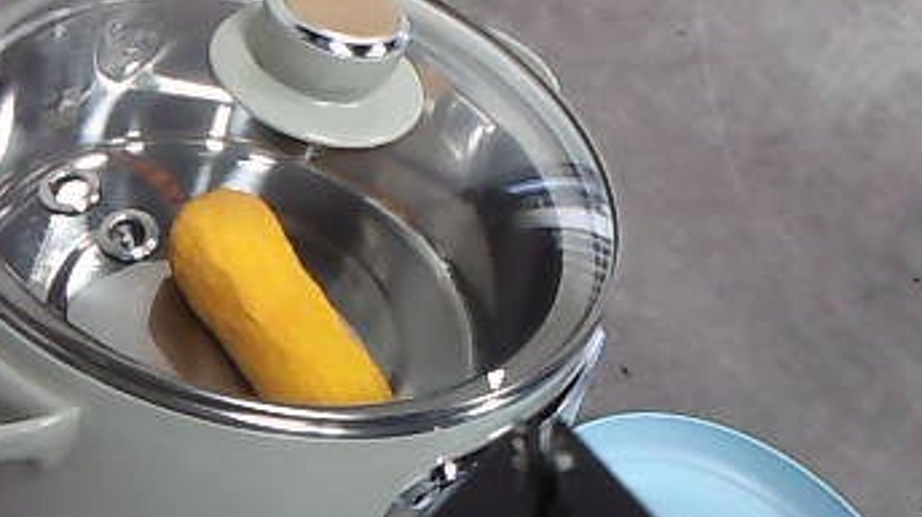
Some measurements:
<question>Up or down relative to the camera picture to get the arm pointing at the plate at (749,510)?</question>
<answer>down</answer>
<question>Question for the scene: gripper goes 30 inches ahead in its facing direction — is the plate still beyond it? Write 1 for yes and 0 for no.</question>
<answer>0</answer>
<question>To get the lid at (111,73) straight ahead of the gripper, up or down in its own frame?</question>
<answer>down</answer>
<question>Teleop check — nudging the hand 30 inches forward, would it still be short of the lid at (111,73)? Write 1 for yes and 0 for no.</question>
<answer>0</answer>
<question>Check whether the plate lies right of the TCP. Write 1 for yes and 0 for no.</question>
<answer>1</answer>
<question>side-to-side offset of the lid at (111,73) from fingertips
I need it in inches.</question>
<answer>left: 6.2</answer>
